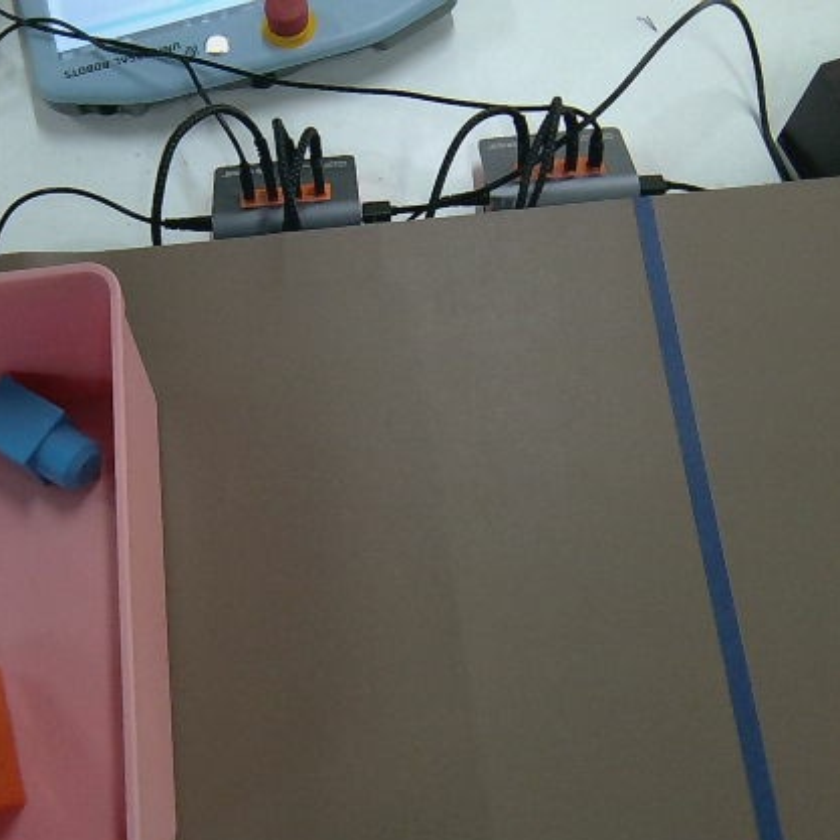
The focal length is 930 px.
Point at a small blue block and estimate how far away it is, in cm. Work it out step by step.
Location: (21, 424)
Endpoints: (20, 463), (56, 407)
Span in pixels = sqrt((56 - 20)^2 + (463 - 407)^2) = 67 px
Physical span ≈ 3.0 cm
Distance from the camera = focal length * physical span / span in pixels = 930 * 3.0 / 67 = 41.6 cm
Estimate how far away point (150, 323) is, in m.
0.481
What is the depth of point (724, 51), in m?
0.653
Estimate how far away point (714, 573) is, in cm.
43.0
